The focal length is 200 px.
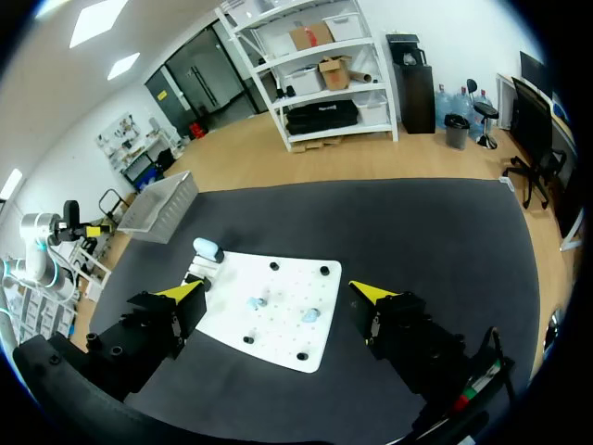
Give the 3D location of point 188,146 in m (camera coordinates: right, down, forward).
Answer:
(-2.436, -1.804, 4.365)

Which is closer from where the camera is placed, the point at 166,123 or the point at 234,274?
the point at 234,274

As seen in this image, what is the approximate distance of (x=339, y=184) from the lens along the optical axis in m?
0.381

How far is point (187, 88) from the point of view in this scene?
3242 mm

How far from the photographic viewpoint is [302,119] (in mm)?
1839

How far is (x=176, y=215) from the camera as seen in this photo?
1.692ft

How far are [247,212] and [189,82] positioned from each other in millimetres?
4396

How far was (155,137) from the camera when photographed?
357.5 cm

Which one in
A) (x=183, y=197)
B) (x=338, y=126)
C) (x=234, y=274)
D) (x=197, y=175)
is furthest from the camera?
(x=197, y=175)

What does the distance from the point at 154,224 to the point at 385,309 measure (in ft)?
1.768

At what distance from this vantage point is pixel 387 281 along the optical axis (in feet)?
0.743

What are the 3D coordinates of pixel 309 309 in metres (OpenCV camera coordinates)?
(0.035, 0.124, 0.242)

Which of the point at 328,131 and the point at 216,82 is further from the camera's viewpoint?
the point at 216,82

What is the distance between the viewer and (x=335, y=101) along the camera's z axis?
1.775 m

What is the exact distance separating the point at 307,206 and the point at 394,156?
1.486 metres

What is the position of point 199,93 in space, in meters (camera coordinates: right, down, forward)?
(-1.811, -2.655, 3.325)

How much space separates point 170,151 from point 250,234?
14.764 ft

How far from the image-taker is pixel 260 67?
1.394 metres

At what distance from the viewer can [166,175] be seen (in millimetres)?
3517

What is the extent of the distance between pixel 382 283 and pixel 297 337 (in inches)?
5.21

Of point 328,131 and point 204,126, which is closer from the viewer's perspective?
point 328,131

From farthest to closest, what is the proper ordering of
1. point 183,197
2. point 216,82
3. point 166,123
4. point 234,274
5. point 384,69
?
point 166,123 → point 216,82 → point 384,69 → point 183,197 → point 234,274

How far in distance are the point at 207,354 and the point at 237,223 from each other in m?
0.274
